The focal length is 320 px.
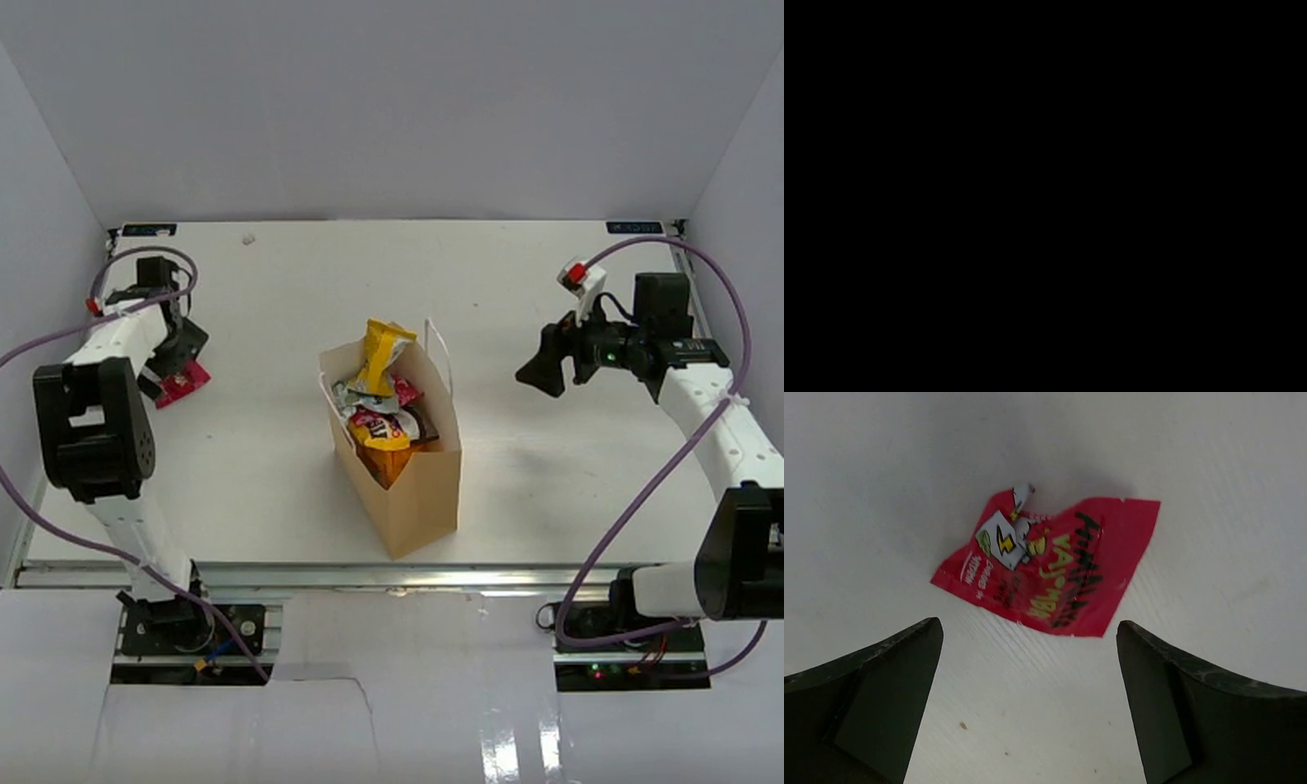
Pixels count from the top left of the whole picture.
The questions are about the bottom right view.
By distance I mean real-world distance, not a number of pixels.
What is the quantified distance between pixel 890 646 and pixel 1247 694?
0.101m

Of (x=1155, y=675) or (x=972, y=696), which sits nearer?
(x=1155, y=675)

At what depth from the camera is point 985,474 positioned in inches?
6.26

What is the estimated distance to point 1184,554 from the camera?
0.579 feet

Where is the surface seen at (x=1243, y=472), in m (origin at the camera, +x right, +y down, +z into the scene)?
(0.103, -0.060, 0.161)

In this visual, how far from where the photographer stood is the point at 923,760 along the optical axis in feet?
0.759

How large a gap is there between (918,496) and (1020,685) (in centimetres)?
12.8

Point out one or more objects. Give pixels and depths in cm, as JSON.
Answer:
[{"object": "single packet", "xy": [1049, 567], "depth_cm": 14.3}]

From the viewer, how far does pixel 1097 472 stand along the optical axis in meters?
0.160

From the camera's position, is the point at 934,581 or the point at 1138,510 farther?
the point at 934,581

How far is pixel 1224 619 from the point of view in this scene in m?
0.192

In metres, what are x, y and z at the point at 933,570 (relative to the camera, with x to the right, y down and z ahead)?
(-0.059, -0.011, 0.177)

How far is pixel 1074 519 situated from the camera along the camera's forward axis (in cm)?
13.9

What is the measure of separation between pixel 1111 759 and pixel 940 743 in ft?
0.408

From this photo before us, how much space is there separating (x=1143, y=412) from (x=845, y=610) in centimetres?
19.2

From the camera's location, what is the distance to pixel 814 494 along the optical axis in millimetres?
161

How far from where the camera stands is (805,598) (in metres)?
0.182

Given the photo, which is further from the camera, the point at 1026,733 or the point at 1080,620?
the point at 1026,733
